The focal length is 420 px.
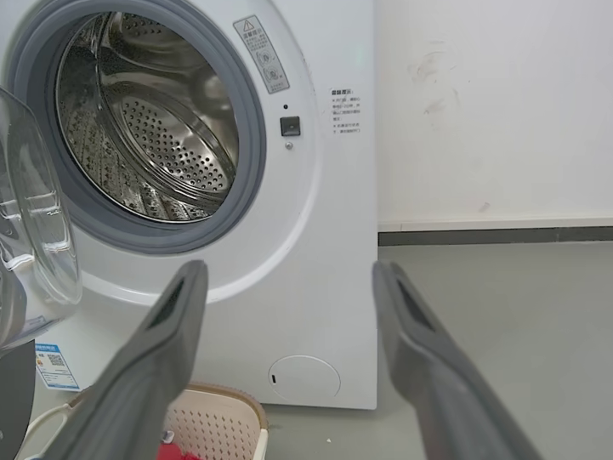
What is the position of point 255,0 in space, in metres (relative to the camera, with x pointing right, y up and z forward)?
(-0.053, 0.235, 0.435)

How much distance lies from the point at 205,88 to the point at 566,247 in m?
0.98

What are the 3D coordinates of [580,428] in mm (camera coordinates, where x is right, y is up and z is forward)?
(422, -307, 646)

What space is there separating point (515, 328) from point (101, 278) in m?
0.79

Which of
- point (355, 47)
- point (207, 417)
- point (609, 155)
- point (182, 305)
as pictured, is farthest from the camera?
point (609, 155)

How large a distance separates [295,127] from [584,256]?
3.064 feet

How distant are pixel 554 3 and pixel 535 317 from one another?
65.7cm

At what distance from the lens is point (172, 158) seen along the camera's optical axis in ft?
3.06

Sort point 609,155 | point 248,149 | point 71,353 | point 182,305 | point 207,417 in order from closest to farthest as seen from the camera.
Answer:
point 182,305
point 248,149
point 207,417
point 71,353
point 609,155

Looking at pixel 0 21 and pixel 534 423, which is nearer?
pixel 0 21

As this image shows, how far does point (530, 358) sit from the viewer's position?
78.7cm

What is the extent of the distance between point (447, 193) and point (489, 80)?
0.922 feet

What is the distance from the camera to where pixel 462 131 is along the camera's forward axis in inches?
41.31

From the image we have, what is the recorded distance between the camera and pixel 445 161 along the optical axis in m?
1.08

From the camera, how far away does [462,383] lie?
7.5 cm

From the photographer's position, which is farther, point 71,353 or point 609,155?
point 609,155

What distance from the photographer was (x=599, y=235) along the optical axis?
3.679 feet

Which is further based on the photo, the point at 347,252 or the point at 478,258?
the point at 478,258

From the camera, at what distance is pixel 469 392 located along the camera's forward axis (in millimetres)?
73

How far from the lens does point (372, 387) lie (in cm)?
64.7

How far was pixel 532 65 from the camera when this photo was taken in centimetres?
97.0

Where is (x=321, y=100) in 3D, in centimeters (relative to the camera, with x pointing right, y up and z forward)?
(1.5, 13.8, 45.8)

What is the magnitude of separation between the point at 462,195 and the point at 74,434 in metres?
1.15
